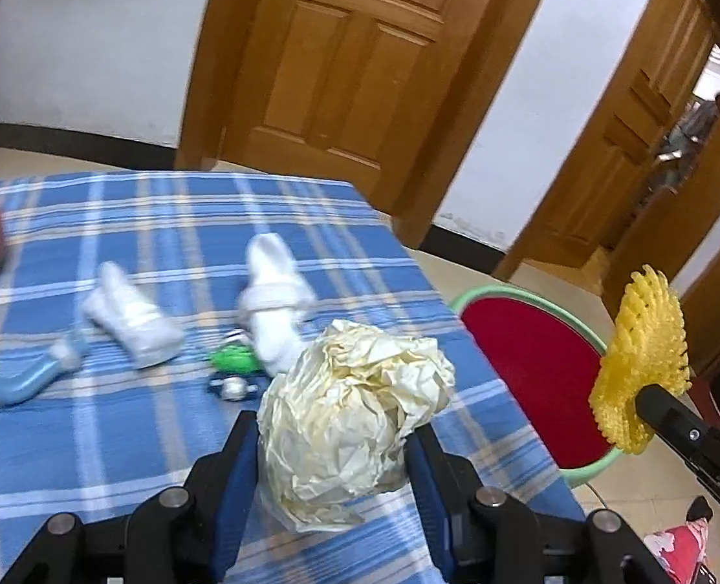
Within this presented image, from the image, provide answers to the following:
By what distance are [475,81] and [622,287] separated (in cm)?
147.0

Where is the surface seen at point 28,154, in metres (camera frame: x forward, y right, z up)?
(1.194, -1.411, 0.637)

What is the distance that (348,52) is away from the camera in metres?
1.286

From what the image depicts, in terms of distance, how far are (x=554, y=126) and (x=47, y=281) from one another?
1.465 meters

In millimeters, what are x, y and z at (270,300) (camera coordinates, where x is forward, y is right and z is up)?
(231, -53, -4)

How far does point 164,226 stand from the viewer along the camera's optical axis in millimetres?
303

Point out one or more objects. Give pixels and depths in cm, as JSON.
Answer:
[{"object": "doors", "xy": [362, 33], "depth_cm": 123.7}, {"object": "paper ball", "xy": [352, 415], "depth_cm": 9.4}, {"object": "bench", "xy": [19, 473], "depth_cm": 12.7}]

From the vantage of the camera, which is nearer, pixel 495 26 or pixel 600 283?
pixel 495 26

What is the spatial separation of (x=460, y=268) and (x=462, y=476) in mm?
1544

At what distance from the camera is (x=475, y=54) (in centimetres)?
117.7

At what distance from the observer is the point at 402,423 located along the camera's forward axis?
0.328 ft

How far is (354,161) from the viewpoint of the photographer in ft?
5.113

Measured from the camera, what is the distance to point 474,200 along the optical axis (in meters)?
1.422

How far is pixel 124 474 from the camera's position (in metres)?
0.156

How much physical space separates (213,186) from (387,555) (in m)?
0.356

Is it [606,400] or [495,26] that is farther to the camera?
[495,26]

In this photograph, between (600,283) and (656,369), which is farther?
(600,283)

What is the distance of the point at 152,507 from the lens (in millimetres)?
65
